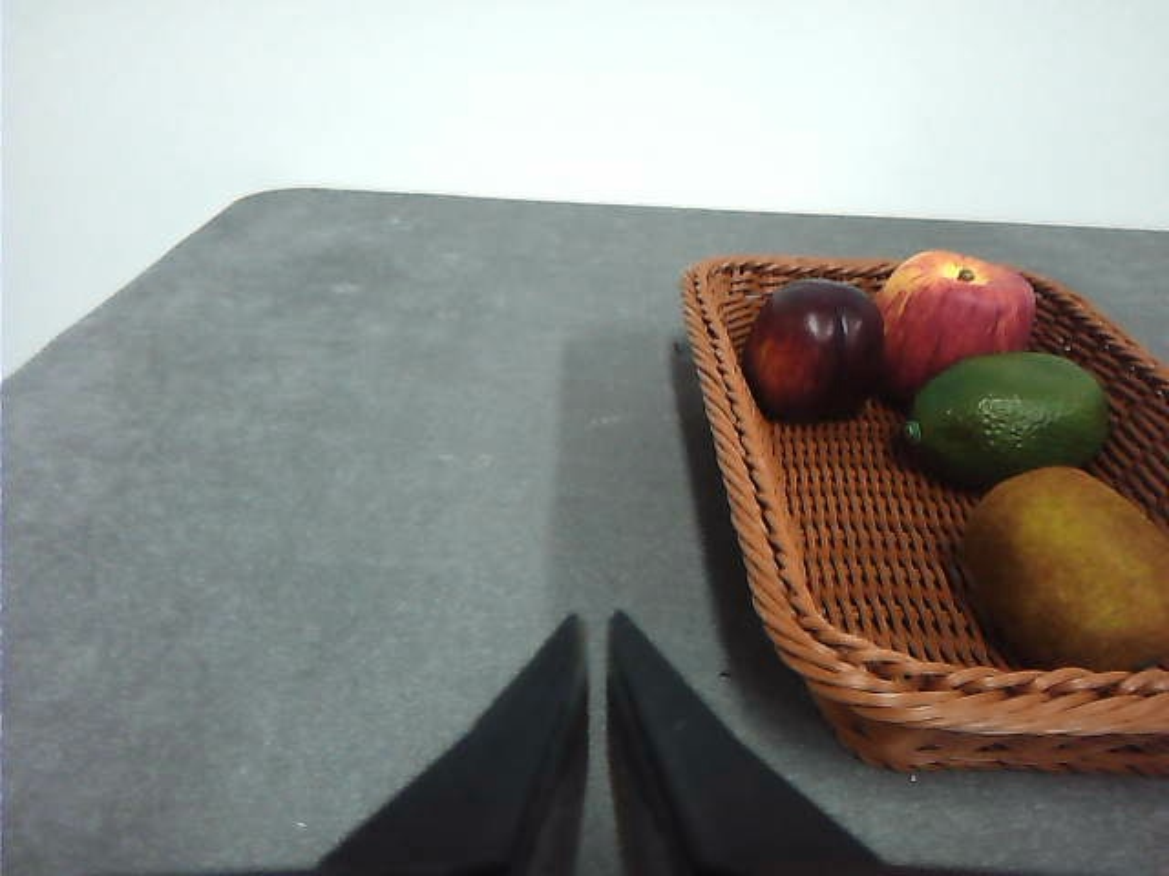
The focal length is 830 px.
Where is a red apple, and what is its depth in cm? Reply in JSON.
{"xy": [954, 314], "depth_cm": 36.6}
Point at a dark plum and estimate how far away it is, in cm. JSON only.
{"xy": [813, 347], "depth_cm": 36.5}
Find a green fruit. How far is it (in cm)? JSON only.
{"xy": [1009, 415], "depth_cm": 32.6}
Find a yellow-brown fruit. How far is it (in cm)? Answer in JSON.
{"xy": [1069, 566], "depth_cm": 24.9}
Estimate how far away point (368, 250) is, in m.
0.588
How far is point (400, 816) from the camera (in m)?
0.074
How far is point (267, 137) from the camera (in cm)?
67.4
